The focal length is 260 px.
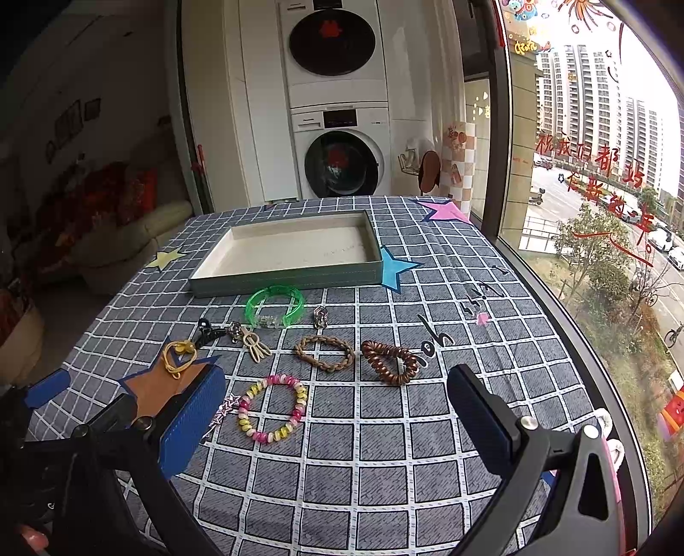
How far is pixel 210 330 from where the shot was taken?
301 mm

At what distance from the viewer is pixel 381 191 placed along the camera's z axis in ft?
5.203

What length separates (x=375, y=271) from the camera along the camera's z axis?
1.146ft

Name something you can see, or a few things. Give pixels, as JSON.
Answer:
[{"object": "green bangle", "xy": [274, 304]}]

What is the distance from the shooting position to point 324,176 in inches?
59.16

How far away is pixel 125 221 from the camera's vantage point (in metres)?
1.369

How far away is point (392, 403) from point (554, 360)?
0.653 ft

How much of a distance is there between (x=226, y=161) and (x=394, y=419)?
56.47 inches

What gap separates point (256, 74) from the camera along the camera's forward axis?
1.141 m

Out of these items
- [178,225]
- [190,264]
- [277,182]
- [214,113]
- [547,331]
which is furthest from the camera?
[277,182]

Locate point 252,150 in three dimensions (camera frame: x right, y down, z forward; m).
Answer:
(-0.517, -0.889, 1.420)

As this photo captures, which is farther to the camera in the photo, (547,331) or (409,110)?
(409,110)

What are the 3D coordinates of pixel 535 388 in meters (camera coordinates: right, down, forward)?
(0.204, 0.098, 0.196)

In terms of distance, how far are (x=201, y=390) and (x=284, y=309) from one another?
9.86 inches

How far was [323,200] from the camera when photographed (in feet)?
2.229

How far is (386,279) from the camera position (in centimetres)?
36.8

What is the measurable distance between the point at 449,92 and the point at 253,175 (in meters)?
1.258

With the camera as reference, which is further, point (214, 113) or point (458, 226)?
point (214, 113)
